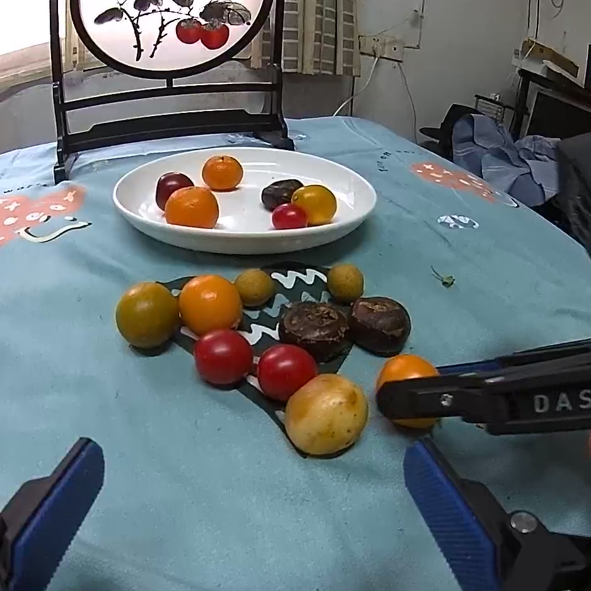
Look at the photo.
In a right-to-left scan of the image, is the yellow fruit seen at (145, 311) met after or before the midpoint?
Answer:
After.
If the yellow fruit seen at (145, 311) were turned to face toward the red tomato seen at (289, 368), which way would it face in the image, left or right?
Answer:
Right.
